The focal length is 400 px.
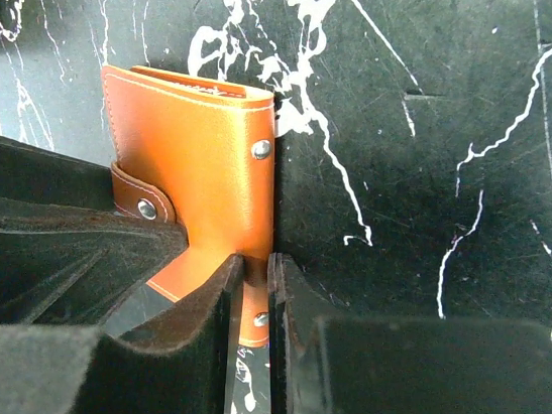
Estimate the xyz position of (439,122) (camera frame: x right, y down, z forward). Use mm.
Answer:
(41, -21, 100)

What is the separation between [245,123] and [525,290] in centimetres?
9.0

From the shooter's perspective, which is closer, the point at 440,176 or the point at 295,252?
the point at 440,176

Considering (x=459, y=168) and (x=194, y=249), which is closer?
(x=459, y=168)

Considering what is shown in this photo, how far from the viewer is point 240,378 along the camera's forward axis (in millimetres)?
205

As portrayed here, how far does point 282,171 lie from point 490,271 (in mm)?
70

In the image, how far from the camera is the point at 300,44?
0.114 meters

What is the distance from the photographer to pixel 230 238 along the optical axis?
145 mm

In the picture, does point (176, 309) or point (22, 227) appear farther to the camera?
point (22, 227)

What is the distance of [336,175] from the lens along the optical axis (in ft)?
0.406

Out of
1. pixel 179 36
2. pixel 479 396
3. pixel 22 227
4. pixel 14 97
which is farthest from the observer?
pixel 14 97

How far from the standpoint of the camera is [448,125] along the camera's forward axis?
0.099 m

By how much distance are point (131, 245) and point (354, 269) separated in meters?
0.078

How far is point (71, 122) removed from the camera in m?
0.205

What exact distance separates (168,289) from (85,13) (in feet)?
0.412

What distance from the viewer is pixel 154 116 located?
0.141 m

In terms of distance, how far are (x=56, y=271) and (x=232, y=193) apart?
0.061m

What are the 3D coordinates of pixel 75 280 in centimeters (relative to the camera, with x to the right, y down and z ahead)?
(-6.5, 2.4, 12.8)

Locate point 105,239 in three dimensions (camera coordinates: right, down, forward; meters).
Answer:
(-0.057, 0.011, 0.131)

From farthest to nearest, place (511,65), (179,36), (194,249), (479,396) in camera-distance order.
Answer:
(194,249)
(179,36)
(511,65)
(479,396)

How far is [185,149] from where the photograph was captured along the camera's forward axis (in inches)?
5.45

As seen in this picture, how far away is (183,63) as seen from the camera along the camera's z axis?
0.144 metres

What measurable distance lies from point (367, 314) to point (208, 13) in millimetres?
114
